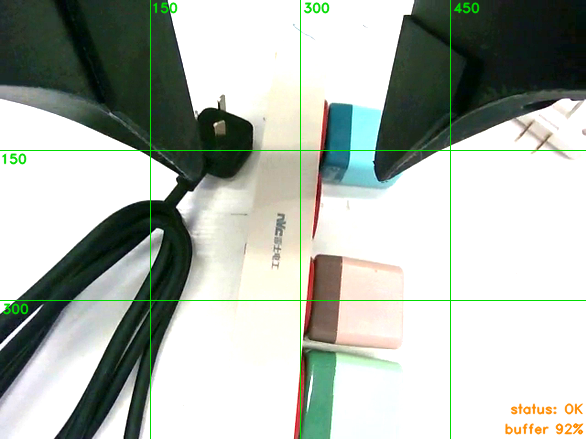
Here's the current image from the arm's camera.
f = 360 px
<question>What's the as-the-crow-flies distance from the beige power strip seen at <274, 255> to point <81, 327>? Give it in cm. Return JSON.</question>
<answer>{"result_cm": 10.8}</answer>
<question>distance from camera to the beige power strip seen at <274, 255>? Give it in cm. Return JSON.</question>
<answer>{"result_cm": 15.2}</answer>
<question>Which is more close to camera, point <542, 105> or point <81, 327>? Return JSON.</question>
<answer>{"result": "point <542, 105>"}</answer>
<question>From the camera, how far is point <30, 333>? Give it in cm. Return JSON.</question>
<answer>{"result_cm": 16.0}</answer>
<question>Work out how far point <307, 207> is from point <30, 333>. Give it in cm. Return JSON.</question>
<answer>{"result_cm": 13.7}</answer>
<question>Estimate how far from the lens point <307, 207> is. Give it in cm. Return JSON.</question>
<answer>{"result_cm": 16.0}</answer>
